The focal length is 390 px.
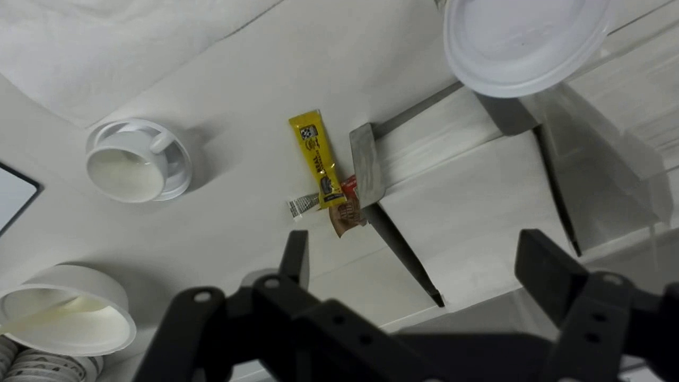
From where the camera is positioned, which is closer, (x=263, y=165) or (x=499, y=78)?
(x=499, y=78)

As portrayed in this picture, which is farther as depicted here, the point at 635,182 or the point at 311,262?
the point at 311,262

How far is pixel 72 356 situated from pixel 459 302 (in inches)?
21.67

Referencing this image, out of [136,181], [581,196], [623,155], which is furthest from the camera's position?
[581,196]

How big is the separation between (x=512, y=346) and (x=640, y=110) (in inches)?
11.47

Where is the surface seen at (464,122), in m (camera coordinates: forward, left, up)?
(0.315, -0.099, 0.058)

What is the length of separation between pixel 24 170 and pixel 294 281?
15.54 inches

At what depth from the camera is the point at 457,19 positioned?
20.3cm

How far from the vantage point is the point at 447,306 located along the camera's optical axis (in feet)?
1.249

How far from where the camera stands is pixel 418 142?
0.332 meters

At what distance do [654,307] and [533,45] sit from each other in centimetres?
16.4

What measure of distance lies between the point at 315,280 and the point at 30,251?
336 mm

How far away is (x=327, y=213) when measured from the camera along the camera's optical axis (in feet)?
1.455

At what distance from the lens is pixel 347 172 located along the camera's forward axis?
409 mm

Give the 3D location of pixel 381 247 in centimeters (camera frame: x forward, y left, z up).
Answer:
(48.9, -5.0, -6.8)

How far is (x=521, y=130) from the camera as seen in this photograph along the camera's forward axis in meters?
0.265

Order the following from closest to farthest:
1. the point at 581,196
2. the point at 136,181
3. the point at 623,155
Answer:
the point at 623,155, the point at 136,181, the point at 581,196

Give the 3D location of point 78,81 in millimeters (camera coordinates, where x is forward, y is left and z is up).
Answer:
(328, 222, 94)

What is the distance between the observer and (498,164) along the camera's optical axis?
291 mm

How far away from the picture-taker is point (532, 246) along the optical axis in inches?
5.78

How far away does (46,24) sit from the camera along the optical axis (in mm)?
300

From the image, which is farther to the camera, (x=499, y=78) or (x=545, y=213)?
(x=545, y=213)

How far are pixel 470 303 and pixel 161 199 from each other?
32.2 centimetres
